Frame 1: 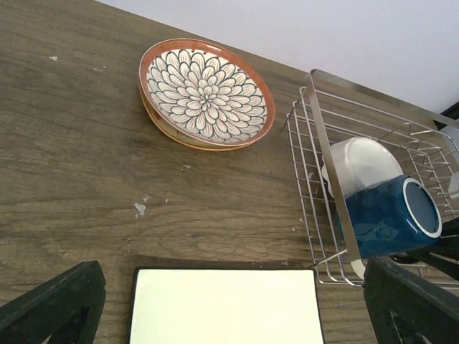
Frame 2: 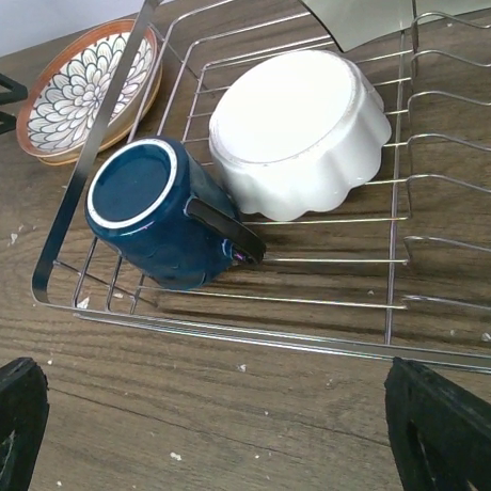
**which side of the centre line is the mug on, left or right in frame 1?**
right

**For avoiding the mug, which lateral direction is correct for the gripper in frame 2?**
right

